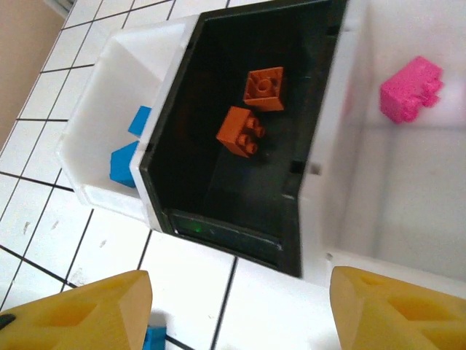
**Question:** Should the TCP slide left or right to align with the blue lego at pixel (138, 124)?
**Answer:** From what I can see, left.

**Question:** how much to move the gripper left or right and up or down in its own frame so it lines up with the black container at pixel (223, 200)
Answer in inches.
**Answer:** Go 0.4 in to the left and 2.3 in down.

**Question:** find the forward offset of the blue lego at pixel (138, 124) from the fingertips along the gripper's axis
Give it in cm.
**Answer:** 22.5 cm.

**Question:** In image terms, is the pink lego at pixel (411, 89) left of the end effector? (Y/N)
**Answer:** N

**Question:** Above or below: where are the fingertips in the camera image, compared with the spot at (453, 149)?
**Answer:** The fingertips appear below the spot at (453, 149) in the camera image.

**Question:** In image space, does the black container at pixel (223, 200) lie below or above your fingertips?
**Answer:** In the 2D image, the black container at pixel (223, 200) is above the fingertips.

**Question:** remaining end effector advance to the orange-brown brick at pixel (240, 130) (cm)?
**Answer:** About 16.0 cm.

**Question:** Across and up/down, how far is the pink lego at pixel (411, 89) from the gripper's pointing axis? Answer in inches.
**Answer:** The in-plane displacement from the gripper axis to the pink lego at pixel (411, 89) amounts to 4.4 in to the right and 1.7 in up.

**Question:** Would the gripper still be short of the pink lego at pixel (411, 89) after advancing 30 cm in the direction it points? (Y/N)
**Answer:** N

